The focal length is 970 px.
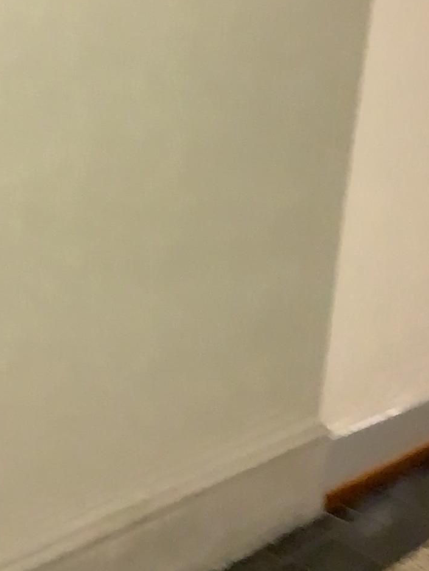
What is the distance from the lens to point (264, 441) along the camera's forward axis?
106 inches

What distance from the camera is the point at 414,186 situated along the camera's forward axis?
9.94 feet

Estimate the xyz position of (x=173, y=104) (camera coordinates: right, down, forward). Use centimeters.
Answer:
(-9, -39, 207)

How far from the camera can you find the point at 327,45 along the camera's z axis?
2.48 meters

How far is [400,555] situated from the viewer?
2874 mm

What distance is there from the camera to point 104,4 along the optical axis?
1842 millimetres

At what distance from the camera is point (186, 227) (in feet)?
7.23

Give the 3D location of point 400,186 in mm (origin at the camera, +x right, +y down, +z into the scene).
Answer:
(564, -301, 2965)

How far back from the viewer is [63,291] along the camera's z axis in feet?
6.43

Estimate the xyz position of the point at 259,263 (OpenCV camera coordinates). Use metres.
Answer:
(0.11, -0.05, 2.47)

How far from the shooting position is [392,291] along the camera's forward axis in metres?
3.08

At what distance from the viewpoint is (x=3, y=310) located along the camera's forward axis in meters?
1.85

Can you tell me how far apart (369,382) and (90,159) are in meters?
1.50
